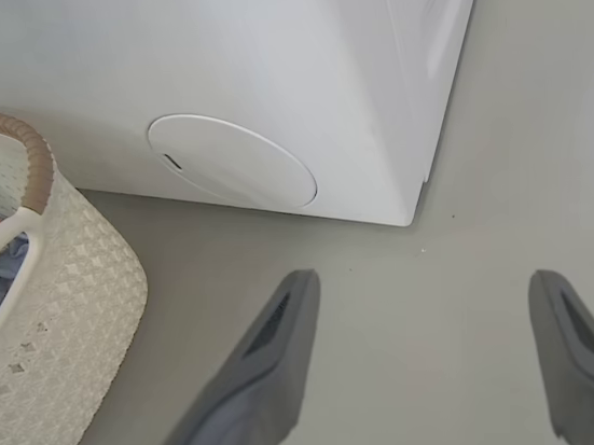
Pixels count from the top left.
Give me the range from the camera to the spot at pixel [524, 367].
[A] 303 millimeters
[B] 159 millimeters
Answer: A
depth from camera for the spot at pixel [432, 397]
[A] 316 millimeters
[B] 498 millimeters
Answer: A
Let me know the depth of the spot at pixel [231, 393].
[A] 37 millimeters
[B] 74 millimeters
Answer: B
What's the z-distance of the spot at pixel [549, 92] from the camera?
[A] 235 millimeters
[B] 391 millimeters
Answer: B
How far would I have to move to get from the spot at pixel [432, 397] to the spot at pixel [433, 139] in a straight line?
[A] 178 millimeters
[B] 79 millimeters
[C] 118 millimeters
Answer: A
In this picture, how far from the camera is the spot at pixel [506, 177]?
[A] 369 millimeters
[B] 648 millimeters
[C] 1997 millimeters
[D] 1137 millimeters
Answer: A
